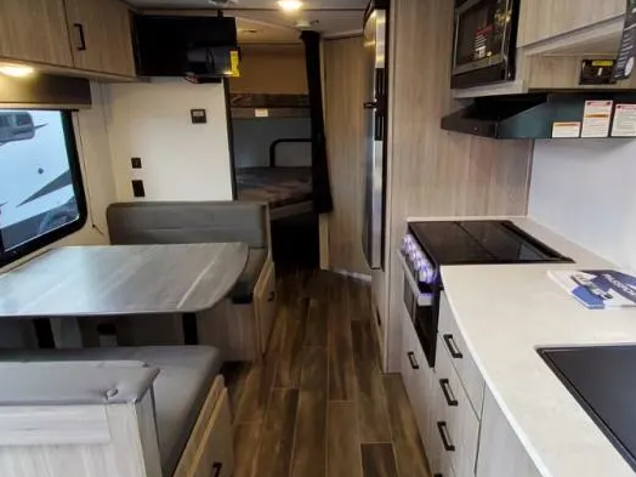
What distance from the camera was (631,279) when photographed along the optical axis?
1.37 metres

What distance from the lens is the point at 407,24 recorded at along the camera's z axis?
187cm

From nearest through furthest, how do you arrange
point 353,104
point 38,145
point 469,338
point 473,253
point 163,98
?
point 469,338, point 473,253, point 38,145, point 163,98, point 353,104

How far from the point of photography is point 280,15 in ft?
8.65

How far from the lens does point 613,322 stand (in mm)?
1160

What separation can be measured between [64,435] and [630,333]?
4.97 feet

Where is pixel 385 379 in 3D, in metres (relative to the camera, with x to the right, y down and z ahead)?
(0.44, 0.87, 2.50)

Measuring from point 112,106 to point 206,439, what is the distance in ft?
8.19

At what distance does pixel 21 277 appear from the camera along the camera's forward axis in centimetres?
202

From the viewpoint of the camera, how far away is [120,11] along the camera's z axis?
2327mm

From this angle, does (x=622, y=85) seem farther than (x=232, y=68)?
No

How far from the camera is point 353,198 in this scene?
3.67 m

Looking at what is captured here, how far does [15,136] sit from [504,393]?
268 centimetres

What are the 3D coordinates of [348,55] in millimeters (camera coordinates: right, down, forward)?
(295, -1715, 3341)

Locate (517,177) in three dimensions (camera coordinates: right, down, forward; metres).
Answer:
(1.17, -0.37, 2.14)

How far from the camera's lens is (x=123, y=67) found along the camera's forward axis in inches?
95.5

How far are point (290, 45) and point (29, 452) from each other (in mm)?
4029

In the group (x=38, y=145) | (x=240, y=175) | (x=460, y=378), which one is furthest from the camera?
(x=240, y=175)

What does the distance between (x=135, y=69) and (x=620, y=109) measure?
9.22ft

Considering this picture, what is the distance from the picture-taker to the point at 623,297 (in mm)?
1256

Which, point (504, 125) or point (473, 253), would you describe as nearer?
point (504, 125)

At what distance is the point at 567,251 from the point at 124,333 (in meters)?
2.52
